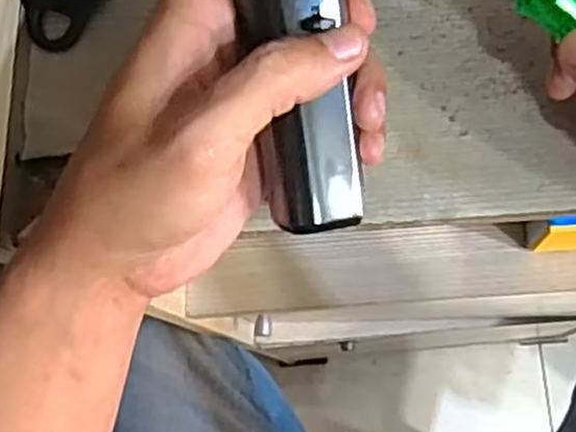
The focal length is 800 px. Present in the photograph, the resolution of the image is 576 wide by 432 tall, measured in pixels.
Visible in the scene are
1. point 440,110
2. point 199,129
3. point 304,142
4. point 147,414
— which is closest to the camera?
point 199,129

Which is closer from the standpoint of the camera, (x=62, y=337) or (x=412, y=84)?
(x=62, y=337)

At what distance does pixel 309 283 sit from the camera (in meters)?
0.599

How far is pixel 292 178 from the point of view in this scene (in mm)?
293

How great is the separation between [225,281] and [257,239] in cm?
3.7

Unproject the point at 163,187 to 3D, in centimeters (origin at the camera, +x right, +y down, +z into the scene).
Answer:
(-3.8, -1.0, 25.9)

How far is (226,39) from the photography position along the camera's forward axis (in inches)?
11.09

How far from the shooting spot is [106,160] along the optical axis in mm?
271

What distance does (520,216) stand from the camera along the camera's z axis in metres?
0.317

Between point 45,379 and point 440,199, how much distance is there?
16.0 cm

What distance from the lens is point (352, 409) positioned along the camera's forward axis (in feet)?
3.858

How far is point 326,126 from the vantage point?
28.9cm

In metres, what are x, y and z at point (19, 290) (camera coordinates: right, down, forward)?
(-0.090, 0.024, 0.293)

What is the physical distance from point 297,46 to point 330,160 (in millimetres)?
48

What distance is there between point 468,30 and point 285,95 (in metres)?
0.115

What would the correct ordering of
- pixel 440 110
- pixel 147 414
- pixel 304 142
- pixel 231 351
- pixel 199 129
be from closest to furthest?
pixel 199 129, pixel 304 142, pixel 440 110, pixel 147 414, pixel 231 351

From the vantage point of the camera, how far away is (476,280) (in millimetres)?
575

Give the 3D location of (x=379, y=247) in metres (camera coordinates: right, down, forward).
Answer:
(0.067, 0.023, 0.592)

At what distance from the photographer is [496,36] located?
0.332 m

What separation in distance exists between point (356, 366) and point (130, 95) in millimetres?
975

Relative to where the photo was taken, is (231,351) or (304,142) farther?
(231,351)

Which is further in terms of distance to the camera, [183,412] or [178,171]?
[183,412]

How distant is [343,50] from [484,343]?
99.4cm
